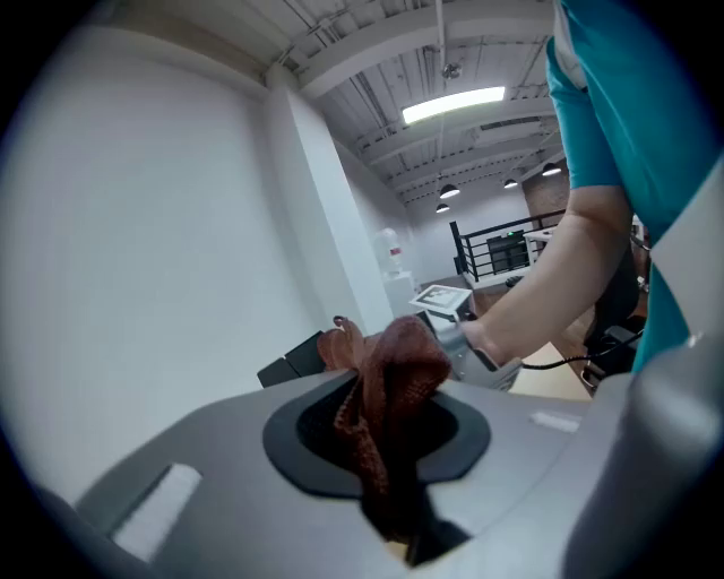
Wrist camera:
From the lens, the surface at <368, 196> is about 253 cm away.
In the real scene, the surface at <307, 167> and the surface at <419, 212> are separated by 503 cm, point to point.
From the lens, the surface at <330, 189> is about 97 cm away.
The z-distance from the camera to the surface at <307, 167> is 82 cm.
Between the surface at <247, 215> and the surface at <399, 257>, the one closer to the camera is the surface at <247, 215>.
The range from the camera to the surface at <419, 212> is 507 cm.
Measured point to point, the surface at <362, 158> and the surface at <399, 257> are 212 cm apart.
